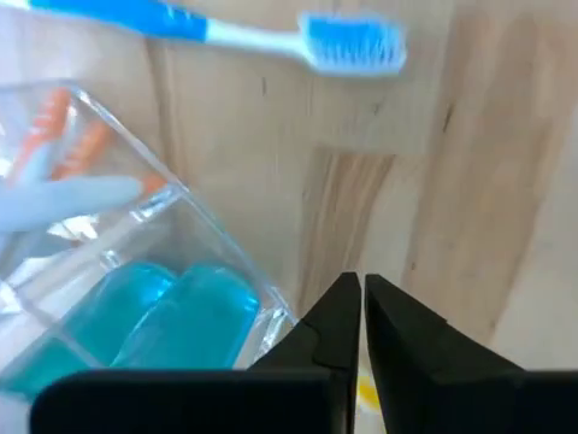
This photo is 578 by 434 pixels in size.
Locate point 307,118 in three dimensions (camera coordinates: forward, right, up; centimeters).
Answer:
(13.9, 0.7, 3.5)

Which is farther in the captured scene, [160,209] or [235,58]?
[160,209]

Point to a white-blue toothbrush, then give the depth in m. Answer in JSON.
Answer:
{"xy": [278, 41], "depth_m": 0.127}

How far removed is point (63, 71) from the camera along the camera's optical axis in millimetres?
155

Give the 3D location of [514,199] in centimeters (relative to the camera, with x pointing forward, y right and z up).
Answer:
(13.1, 8.0, 0.6)

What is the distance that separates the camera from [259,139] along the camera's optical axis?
0.480 feet

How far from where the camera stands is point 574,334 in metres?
0.146

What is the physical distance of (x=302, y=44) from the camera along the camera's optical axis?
0.393ft

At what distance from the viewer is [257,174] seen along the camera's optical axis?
15.3 centimetres

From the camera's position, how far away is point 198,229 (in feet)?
0.559

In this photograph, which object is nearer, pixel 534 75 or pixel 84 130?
pixel 534 75

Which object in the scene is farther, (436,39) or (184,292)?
(184,292)

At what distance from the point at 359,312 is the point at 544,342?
118 millimetres

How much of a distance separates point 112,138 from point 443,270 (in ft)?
0.463

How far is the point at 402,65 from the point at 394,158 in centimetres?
3.1

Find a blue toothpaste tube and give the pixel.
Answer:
[135, 318]

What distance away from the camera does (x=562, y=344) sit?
0.149 meters

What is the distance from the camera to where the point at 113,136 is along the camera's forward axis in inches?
6.32
